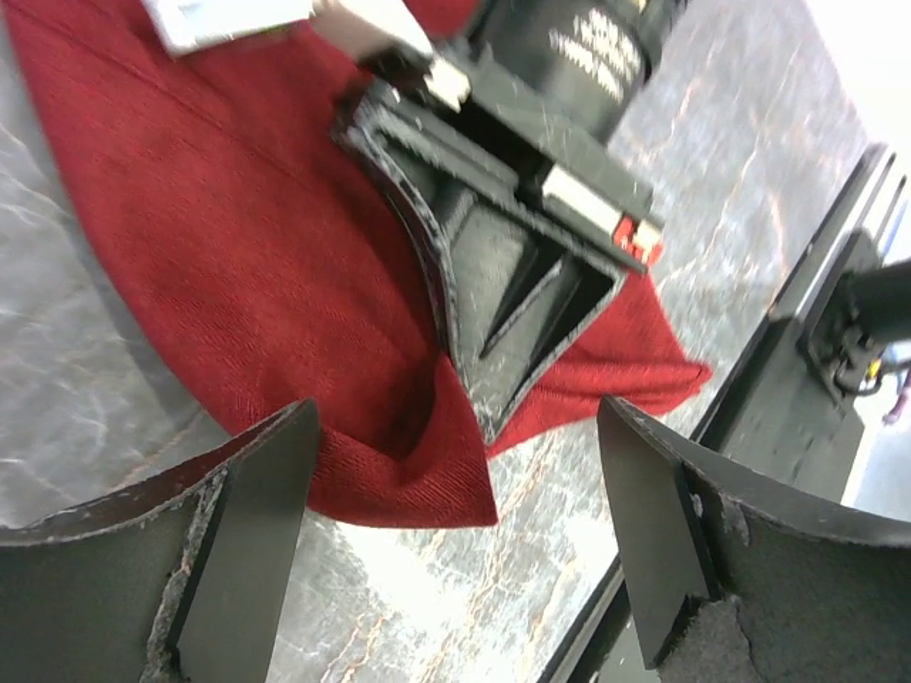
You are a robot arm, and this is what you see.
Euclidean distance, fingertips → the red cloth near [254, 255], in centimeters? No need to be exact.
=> ~9 centimeters
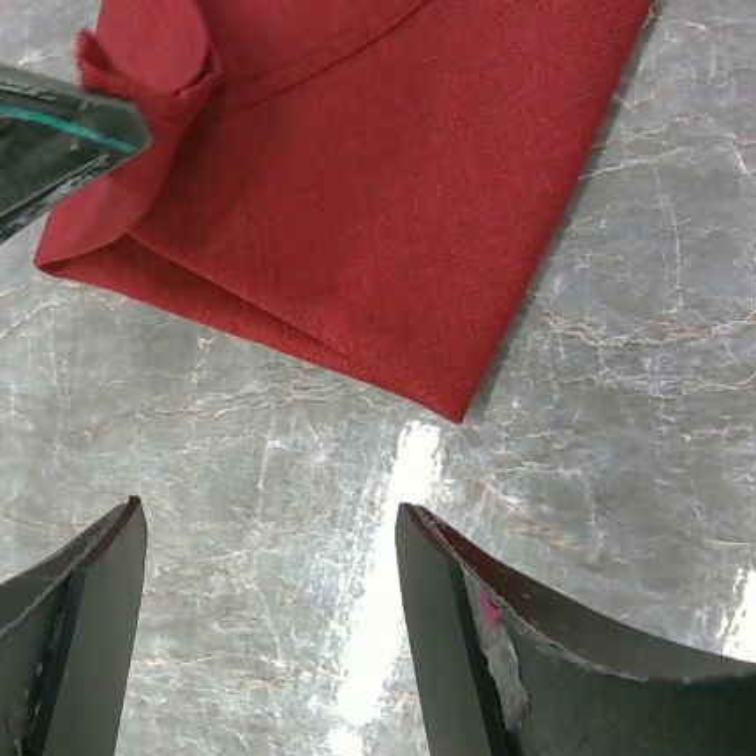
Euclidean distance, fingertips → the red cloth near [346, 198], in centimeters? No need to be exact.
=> ~18 centimeters
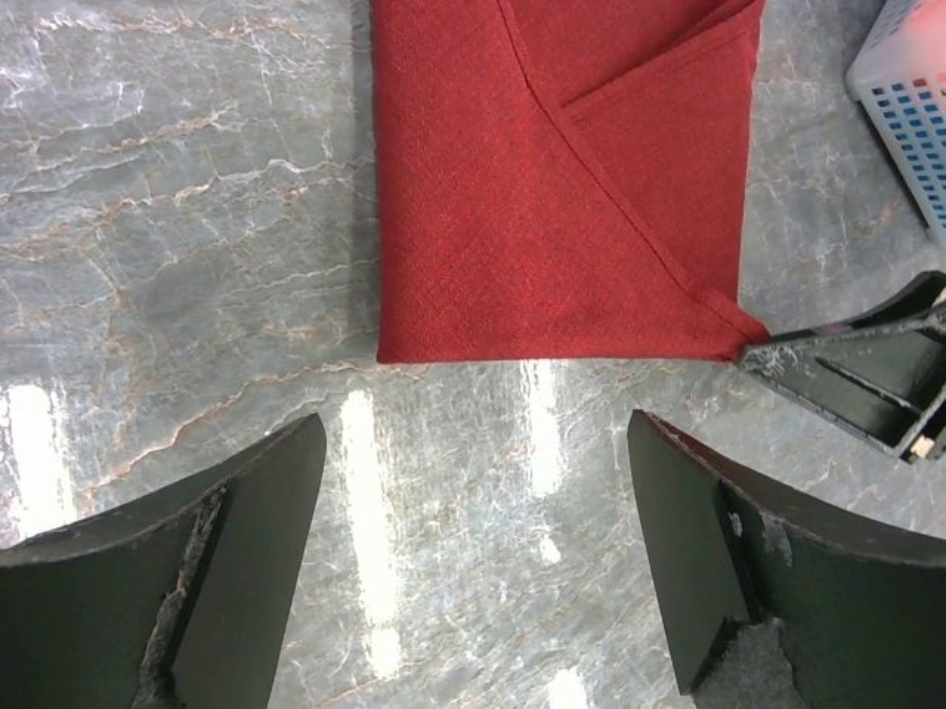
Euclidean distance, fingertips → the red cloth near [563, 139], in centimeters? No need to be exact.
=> ~19 centimeters
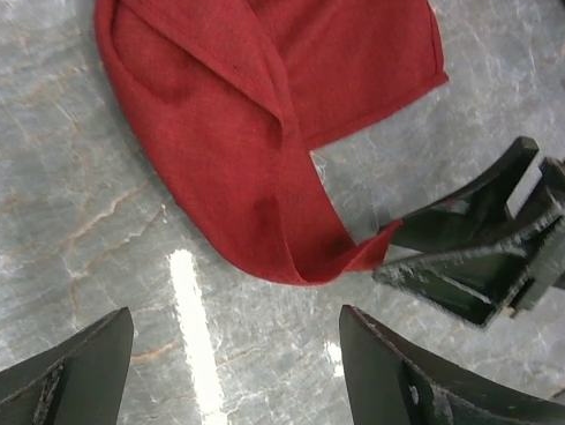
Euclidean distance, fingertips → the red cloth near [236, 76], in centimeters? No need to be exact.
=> ~19 centimeters
